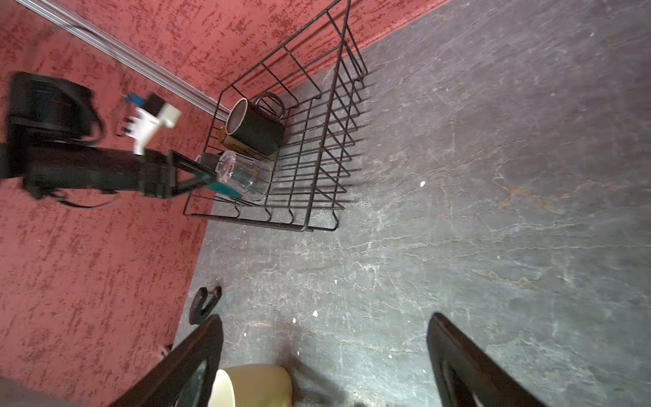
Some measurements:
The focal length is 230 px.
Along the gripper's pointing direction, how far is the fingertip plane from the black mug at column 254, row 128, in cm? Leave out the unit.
42

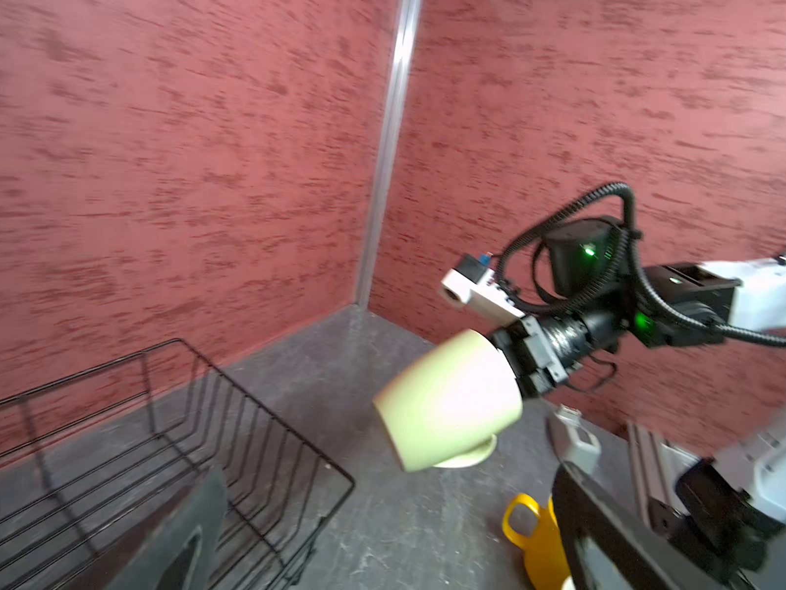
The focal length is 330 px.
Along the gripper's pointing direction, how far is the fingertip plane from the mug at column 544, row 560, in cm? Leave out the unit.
15

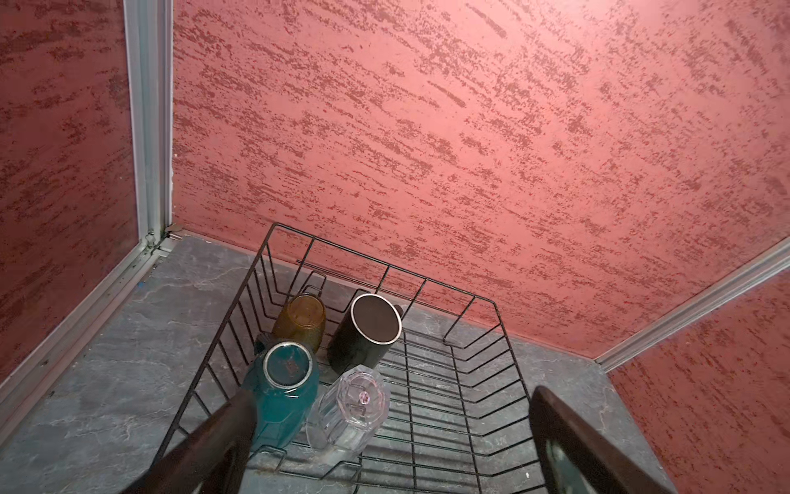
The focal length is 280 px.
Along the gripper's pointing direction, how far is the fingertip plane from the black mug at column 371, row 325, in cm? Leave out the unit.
23

